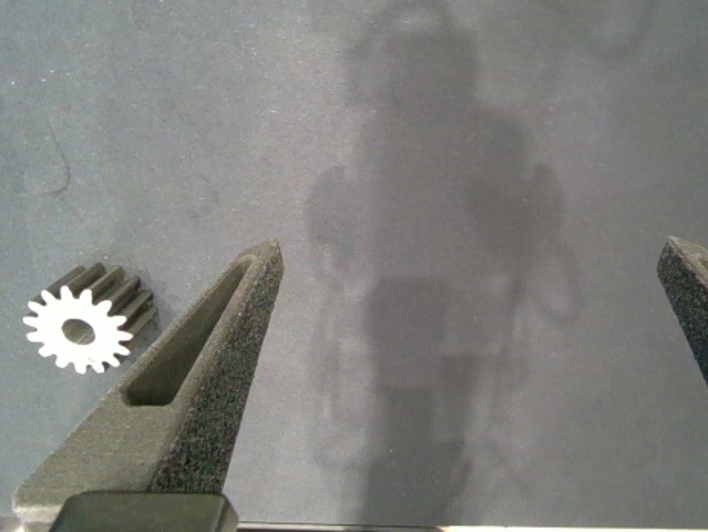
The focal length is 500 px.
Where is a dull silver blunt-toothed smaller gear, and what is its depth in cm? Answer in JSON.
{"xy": [92, 311], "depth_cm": 24.2}
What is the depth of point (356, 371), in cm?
30.1
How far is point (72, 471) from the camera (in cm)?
6.5
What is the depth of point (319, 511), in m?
0.347
